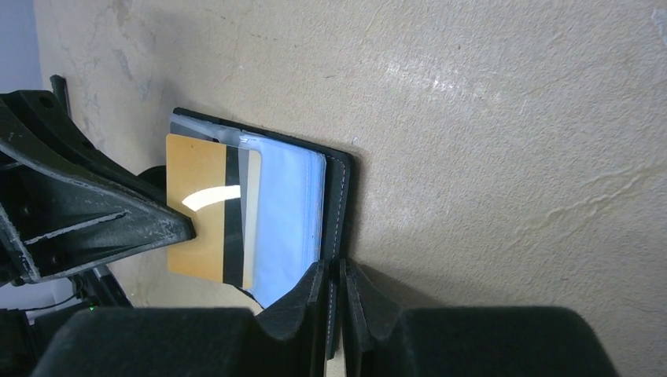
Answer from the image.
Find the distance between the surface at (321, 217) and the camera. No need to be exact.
Roughly 15 cm.
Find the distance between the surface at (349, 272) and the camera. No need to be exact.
Roughly 13 cm.
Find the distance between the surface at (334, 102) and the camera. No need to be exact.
Roughly 14 cm.
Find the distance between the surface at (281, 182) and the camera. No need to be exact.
Roughly 16 cm.
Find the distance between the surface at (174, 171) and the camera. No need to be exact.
Roughly 18 cm.
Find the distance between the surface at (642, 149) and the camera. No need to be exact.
Roughly 8 cm.
